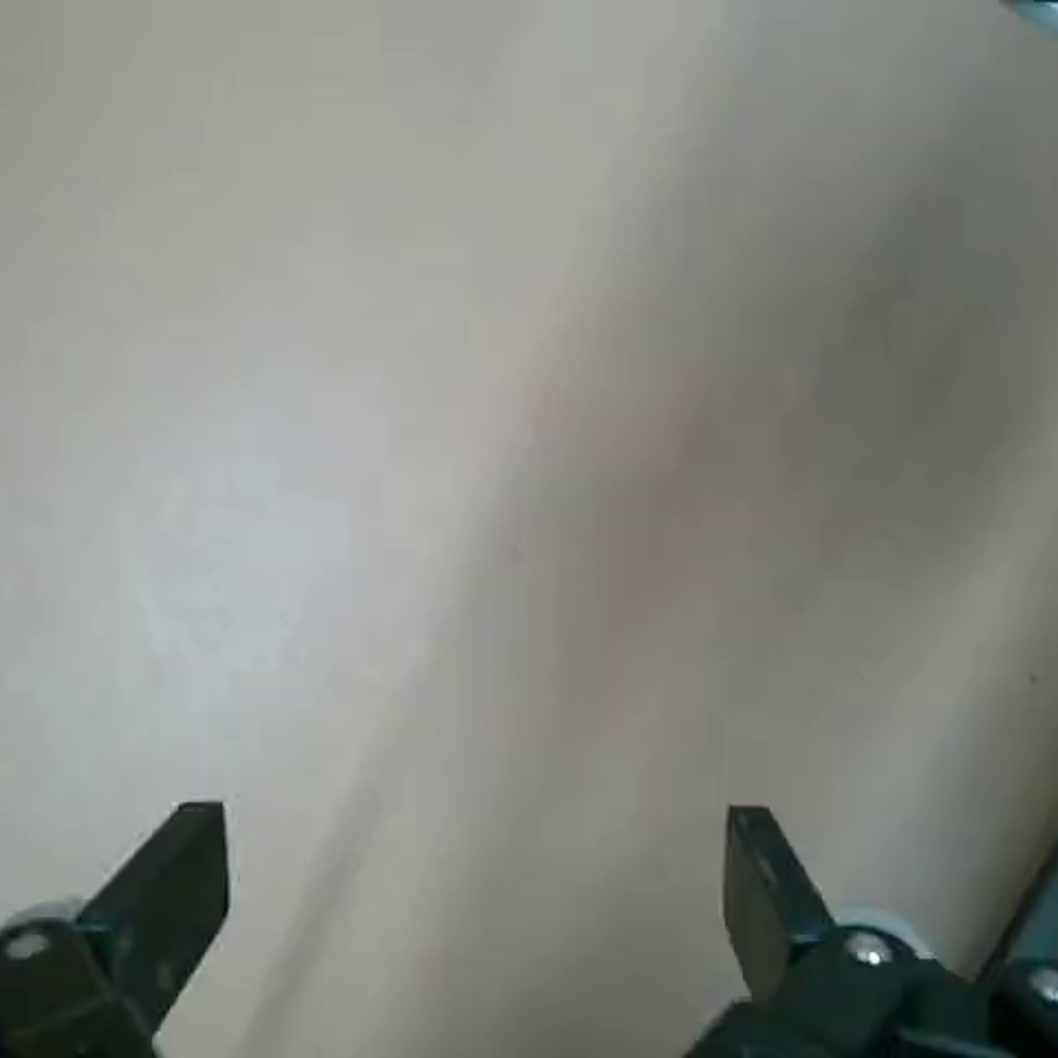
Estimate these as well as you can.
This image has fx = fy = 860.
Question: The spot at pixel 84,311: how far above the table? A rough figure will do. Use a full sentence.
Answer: Measured up from the table, the spot at pixel 84,311 is at 0mm.

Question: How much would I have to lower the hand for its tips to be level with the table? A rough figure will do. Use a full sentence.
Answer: The fingertips are 300mm off the table.

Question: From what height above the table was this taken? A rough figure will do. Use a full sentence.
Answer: The lens's height over the table is 446mm.

